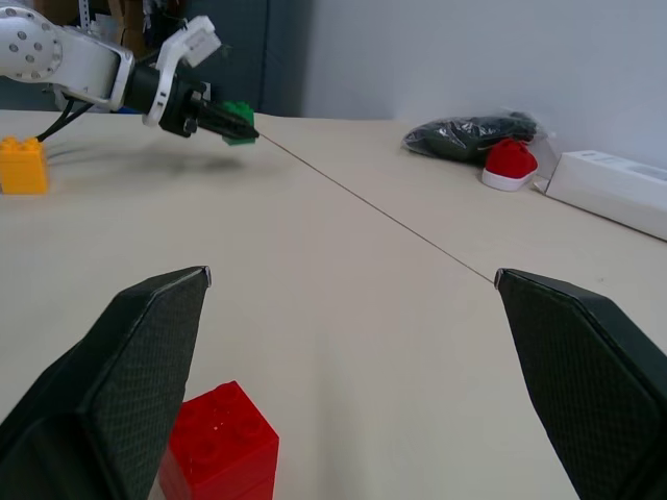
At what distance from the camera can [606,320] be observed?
0.068 metres

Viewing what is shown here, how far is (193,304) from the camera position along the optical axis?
92 mm

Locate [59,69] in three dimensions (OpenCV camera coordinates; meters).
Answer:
(-0.223, -0.148, 0.340)

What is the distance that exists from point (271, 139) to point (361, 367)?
487 millimetres

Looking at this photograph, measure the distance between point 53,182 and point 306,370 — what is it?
0.315 metres

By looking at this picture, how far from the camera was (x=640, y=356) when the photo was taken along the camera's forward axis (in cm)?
6.0

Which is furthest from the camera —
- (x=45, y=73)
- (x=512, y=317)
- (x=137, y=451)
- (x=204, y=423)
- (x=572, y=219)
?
(x=572, y=219)

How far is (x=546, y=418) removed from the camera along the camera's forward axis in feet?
0.256

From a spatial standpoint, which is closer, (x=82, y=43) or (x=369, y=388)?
(x=369, y=388)

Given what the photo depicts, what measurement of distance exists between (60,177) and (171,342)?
390 mm

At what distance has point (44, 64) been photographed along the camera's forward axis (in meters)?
0.327

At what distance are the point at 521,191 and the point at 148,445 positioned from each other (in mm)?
626

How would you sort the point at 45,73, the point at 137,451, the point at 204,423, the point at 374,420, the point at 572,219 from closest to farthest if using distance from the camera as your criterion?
the point at 137,451 → the point at 204,423 → the point at 374,420 → the point at 45,73 → the point at 572,219

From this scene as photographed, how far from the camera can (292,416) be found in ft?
0.620

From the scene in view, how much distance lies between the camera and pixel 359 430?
0.186m

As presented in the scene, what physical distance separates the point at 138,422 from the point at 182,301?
2.7cm

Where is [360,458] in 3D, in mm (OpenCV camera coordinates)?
(14, 90, 174)

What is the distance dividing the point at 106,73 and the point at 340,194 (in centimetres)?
25.1

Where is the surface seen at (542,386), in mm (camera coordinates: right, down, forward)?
(42, 27, 80)

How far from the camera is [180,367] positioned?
0.082m

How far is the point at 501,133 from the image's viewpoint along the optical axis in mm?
651

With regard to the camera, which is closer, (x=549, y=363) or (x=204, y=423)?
(x=549, y=363)

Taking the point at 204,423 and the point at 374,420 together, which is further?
the point at 374,420
